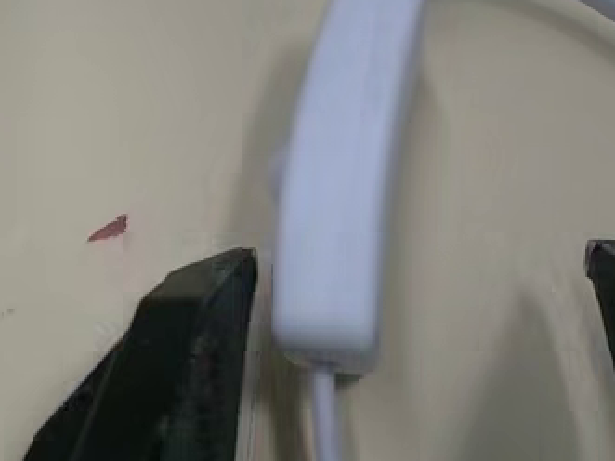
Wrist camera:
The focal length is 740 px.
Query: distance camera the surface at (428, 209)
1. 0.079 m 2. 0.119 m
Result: 2.
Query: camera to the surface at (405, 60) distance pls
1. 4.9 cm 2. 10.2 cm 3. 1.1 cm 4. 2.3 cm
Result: 2.
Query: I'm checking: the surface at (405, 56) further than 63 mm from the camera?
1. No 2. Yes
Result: 2.
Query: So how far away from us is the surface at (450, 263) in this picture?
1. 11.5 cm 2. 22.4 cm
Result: 1.
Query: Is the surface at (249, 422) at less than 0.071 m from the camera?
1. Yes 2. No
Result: 2.
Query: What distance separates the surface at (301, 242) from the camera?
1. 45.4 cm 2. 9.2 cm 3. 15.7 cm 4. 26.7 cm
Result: 2.
